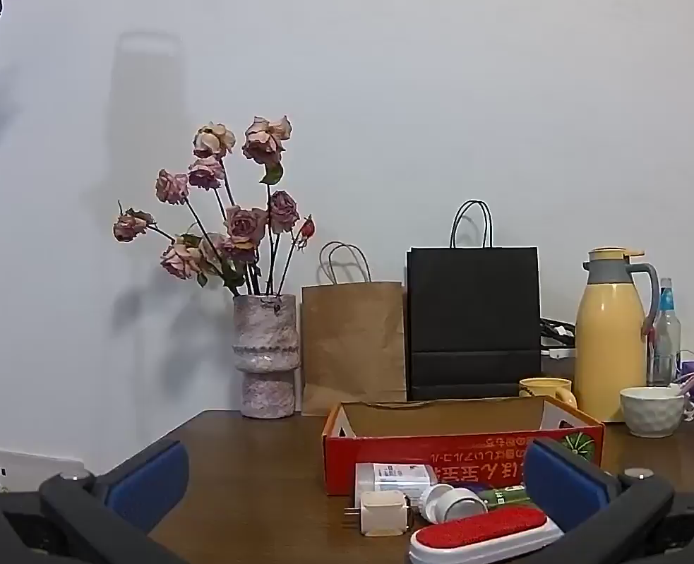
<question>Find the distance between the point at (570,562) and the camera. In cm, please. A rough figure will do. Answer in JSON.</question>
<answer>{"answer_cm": 6}</answer>
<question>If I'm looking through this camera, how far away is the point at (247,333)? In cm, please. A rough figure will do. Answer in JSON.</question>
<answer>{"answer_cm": 99}</answer>
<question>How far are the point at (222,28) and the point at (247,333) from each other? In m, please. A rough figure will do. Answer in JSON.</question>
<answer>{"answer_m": 0.74}</answer>
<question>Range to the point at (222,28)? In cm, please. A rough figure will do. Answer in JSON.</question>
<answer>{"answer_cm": 115}</answer>
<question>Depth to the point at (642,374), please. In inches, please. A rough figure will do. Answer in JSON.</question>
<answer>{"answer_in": 33}</answer>
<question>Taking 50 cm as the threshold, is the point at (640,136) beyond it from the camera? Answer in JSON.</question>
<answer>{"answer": true}</answer>
